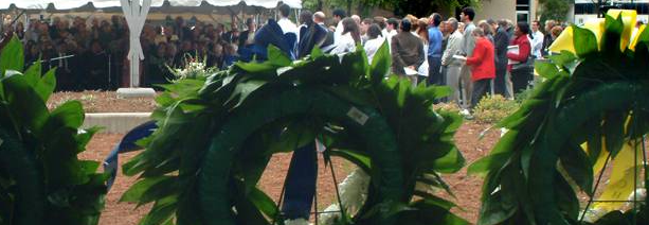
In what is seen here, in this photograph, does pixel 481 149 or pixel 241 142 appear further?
pixel 481 149

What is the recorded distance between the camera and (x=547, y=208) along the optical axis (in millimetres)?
4847

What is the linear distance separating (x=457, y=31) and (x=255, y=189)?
12.3 meters

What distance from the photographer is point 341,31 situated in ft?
49.2

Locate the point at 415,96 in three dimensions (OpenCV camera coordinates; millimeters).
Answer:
(393, -71, 4789)

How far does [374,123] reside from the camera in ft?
15.2

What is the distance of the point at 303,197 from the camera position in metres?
5.19

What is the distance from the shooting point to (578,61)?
4.94m

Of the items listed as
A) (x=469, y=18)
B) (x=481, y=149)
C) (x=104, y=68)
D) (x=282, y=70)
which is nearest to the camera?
(x=282, y=70)

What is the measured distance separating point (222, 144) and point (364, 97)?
0.64 m

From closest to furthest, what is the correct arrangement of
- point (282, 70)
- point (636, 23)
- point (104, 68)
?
point (282, 70) < point (636, 23) < point (104, 68)

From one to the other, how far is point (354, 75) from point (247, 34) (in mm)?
16638

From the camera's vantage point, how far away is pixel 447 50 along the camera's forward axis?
16735mm

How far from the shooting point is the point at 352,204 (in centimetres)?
515

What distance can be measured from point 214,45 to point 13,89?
16968mm

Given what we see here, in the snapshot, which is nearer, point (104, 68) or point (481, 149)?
point (481, 149)

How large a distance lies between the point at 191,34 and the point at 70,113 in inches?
685

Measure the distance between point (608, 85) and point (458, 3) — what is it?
45.3 metres

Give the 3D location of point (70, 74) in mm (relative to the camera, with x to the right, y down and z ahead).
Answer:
(-4474, -661, 19187)

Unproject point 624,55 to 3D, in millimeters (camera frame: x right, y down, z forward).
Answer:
(1331, -253, 4973)

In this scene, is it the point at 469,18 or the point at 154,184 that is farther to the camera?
the point at 469,18

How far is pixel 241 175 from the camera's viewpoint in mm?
4770

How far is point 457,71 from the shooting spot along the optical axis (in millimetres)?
16764
